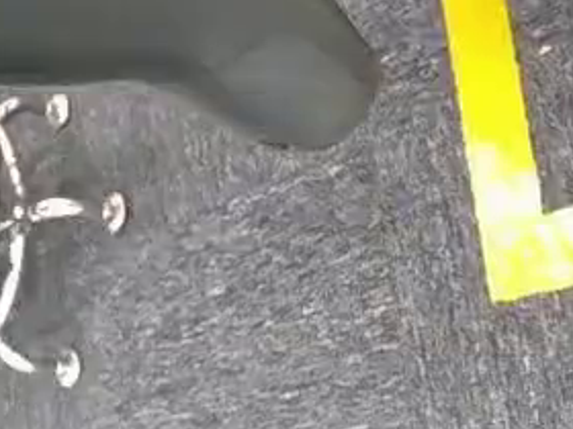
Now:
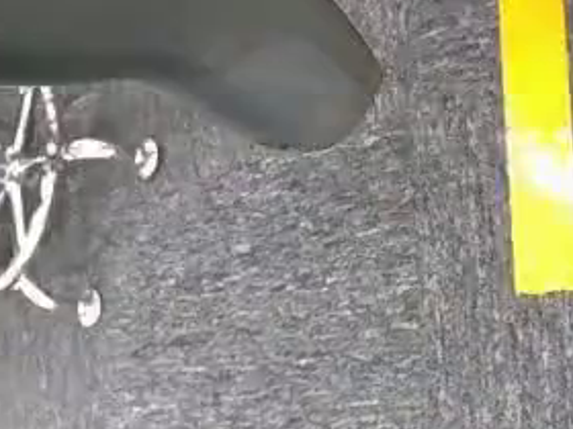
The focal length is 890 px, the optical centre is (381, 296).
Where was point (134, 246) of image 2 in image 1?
[107, 301]
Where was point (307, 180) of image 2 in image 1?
[276, 216]
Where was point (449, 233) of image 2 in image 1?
[420, 251]
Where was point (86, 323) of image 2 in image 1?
[67, 384]
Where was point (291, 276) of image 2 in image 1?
[269, 312]
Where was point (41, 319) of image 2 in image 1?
[21, 386]
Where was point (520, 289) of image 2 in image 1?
[496, 297]
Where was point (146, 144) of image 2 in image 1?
[112, 198]
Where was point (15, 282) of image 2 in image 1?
out of view
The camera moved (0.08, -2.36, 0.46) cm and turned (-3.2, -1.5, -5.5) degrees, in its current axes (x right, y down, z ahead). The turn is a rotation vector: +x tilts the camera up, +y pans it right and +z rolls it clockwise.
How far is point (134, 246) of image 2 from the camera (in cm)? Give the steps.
Same point in image 1: (107, 301)
Lens distortion: small
Corrected for the turn = (107, 301) rotated by (3.2, 1.5, 5.5) degrees = (135, 226)
Parallax in y = 226 − 246 = -20 px
Pixels from centre = 226 − 296 = -70 px
Depth = (focal length × move down − pixels from centre × move ahead) / parallax = (890 × (-2.36) − (-70) × 0.46) / (-20) = (-2100.4 − (-32.2)) / (-20) = -2068.2 / (-20) = 103.4 cm
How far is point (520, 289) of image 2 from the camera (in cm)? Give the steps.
Same point in image 1: (496, 297)
Lens distortion: small
Corrected for the turn = (496, 297) rotated by (3.2, 1.5, 5.5) degrees = (522, 259)
Parallax in y = 259 − 289 = -30 px
Pixels from centre = 259 − 296 = -37 px
Depth = (focal length × move down − pixels from centre × move ahead) / parallax = (890 × (-2.36) − (-37) × 0.46) / (-30) = (-2100.4 − (-17.02)) / (-30) = -2083.38 / (-30) = 69.4 cm
